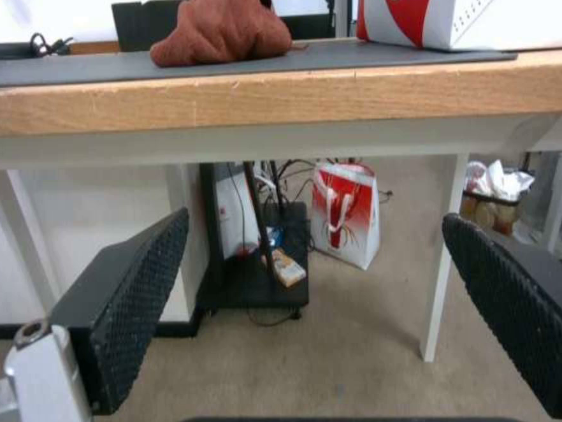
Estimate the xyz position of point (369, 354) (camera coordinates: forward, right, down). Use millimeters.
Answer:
(1047, 302, 365)

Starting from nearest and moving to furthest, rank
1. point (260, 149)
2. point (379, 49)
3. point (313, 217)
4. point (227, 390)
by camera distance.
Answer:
point (260, 149), point (379, 49), point (227, 390), point (313, 217)

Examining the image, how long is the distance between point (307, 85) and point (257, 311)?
1.11m

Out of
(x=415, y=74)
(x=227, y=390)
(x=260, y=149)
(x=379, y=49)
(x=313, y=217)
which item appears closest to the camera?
(x=415, y=74)

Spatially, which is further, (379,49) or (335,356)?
(335,356)

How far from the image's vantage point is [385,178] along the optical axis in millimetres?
2049

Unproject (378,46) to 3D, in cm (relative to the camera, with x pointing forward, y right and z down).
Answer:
(35.5, 11.3, -14.3)

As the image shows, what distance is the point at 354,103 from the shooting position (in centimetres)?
19.4

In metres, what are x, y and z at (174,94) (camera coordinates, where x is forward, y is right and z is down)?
(0.201, -0.068, -0.056)

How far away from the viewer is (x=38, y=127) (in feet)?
0.70

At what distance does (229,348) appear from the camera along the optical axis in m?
1.11

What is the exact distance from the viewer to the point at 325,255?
1486 millimetres

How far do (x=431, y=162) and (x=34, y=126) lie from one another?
2.30m

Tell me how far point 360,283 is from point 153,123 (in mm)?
1221

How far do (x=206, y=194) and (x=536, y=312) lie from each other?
3.685 feet

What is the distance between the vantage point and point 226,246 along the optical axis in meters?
1.28

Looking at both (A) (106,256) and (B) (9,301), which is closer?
(A) (106,256)

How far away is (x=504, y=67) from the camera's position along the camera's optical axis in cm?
18.3

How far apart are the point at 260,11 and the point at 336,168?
114.1 cm

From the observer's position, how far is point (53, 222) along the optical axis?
40.81 inches

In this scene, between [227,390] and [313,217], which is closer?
[227,390]

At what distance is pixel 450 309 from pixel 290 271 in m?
0.62

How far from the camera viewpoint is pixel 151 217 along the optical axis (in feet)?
3.29
